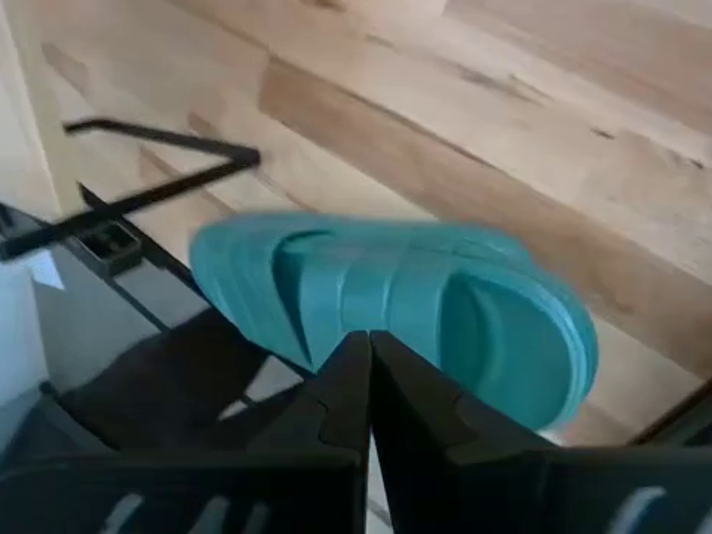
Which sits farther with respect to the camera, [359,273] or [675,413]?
[675,413]

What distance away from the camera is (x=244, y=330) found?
1.158 ft

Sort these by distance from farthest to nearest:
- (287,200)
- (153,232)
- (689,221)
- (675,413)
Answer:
(153,232) > (287,200) > (675,413) > (689,221)

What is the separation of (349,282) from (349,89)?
125 millimetres

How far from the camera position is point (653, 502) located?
1.43 inches

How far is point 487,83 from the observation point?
0.245 metres

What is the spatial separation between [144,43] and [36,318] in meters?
3.390

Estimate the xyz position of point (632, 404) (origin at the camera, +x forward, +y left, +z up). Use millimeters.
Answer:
(275, -153, -76)

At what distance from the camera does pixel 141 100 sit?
38.9 centimetres

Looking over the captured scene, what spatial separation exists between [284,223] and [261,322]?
70mm

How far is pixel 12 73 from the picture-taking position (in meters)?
0.202

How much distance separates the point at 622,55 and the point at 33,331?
374.5cm

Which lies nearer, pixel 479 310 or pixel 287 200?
pixel 479 310

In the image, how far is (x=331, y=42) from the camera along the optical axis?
27.9 centimetres

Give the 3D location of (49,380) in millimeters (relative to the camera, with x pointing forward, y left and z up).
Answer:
(3431, 2296, -850)

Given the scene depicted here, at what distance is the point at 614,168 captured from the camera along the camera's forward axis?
0.759 ft

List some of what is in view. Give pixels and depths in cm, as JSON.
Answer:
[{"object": "green slide", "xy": [407, 303], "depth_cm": 21.8}]

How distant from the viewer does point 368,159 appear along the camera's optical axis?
0.981 feet
